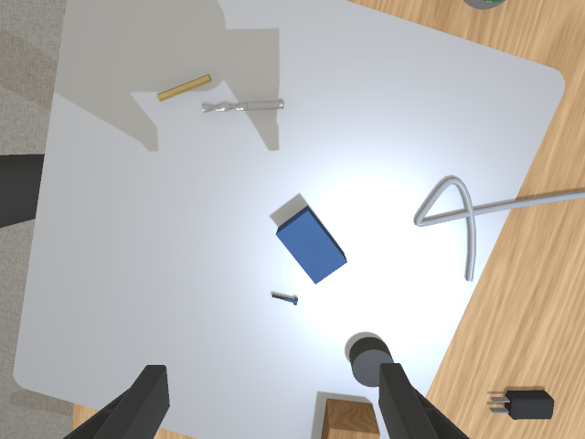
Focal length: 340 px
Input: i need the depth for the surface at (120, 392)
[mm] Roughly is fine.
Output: 377
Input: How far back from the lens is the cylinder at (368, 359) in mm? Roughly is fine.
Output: 331
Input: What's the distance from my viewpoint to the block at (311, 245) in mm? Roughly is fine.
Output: 303
